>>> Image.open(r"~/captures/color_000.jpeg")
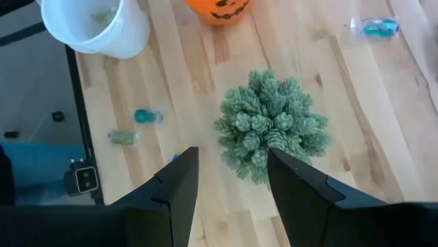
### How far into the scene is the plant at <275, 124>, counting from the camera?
Around 0.259 m.

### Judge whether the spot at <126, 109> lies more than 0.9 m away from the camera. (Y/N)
N.

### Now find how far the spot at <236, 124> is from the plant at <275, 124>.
roughly 0.045 m

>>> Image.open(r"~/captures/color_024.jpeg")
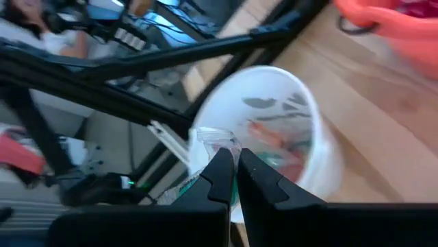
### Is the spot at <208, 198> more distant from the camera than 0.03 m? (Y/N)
Y.

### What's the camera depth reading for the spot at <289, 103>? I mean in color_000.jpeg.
It's about 0.266 m away.

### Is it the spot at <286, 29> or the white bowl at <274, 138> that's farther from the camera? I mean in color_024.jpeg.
The spot at <286, 29> is farther.

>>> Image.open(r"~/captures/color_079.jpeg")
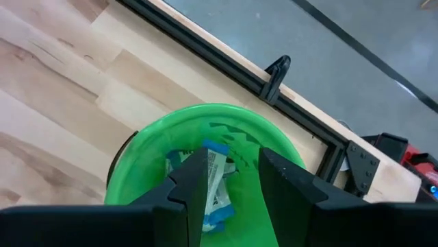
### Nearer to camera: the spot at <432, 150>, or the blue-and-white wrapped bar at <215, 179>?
The blue-and-white wrapped bar at <215, 179> is closer to the camera.

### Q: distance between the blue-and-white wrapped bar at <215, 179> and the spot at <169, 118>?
Roughly 0.103 m in a straight line.

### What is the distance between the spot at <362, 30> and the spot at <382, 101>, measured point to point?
Somewhere around 0.500 m.

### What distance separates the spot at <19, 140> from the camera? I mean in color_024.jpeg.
Somewhere near 2.767 m.

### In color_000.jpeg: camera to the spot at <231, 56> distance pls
I'd estimate 0.404 m.

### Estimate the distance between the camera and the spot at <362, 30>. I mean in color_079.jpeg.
The spot at <362, 30> sits about 1.508 m away.

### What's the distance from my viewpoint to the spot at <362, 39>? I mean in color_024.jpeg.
The camera is 0.272 m from the spot at <362, 39>.

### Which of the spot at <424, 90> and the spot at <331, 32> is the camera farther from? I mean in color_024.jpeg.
The spot at <331, 32>, I'd say.

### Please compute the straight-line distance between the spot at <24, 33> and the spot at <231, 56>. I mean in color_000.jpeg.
I'd say 1.868 m.

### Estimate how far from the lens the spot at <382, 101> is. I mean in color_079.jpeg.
Roughly 1.444 m.

